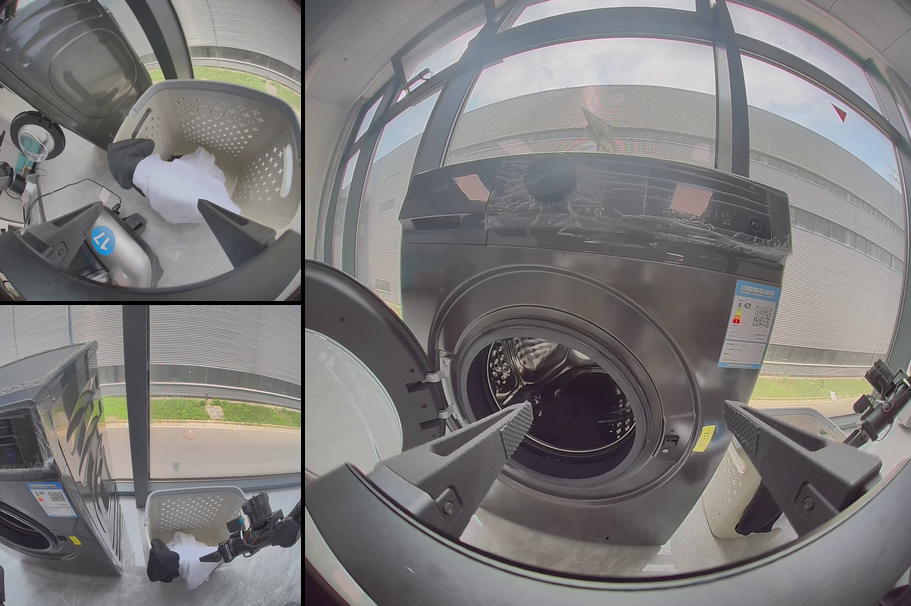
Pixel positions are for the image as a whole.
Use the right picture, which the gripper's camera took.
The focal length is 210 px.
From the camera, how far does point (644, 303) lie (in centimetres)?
23.3

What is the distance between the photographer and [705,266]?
0.698 ft

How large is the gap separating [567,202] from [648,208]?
0.291ft

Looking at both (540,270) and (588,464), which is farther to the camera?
(588,464)

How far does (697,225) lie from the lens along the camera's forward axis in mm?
201

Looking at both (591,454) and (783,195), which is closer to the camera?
(783,195)

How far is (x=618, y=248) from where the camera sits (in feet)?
0.727

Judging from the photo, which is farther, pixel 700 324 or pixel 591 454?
pixel 591 454

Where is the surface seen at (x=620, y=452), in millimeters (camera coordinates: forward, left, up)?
(333, -20, -280)

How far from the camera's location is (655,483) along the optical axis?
0.287 metres

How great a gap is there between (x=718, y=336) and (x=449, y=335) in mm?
388

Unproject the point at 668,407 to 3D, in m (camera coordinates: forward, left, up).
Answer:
(0.260, -0.082, -0.147)

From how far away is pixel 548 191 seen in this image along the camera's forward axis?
0.702 feet

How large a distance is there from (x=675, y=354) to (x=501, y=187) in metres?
0.298

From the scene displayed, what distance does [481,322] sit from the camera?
26.7 cm

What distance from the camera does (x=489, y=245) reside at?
238 mm

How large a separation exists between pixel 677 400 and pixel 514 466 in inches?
13.74
